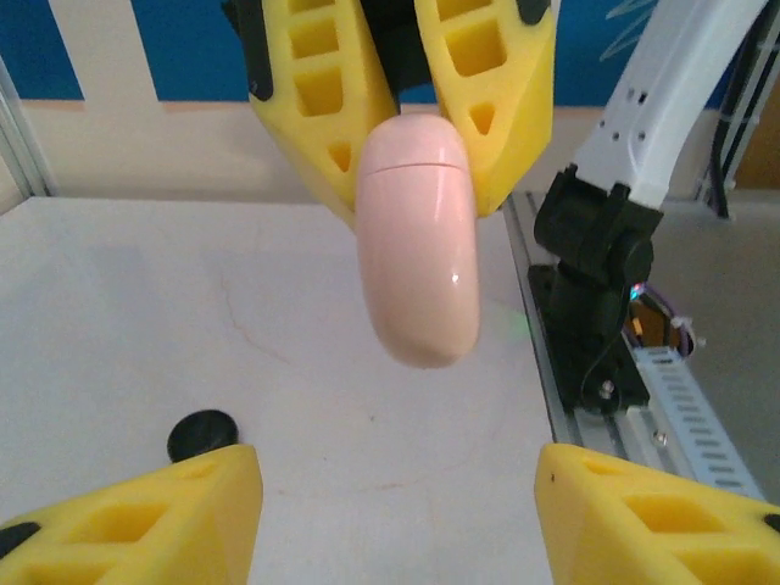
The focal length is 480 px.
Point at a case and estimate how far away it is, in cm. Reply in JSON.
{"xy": [414, 244], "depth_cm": 7.8}
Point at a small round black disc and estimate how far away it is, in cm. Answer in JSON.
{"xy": [201, 432], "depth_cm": 34.5}
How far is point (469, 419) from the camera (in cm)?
37.6
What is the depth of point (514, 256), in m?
0.567
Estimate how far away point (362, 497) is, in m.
0.325
